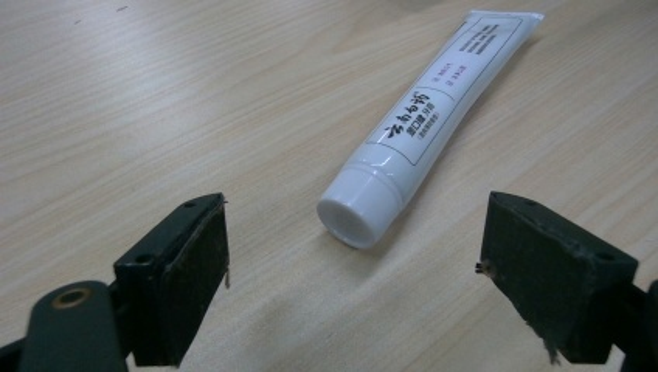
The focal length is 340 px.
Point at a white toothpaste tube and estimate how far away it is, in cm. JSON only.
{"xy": [371, 189], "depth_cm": 12.2}
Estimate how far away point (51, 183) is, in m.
0.160
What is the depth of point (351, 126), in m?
0.179
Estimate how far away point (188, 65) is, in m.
0.213
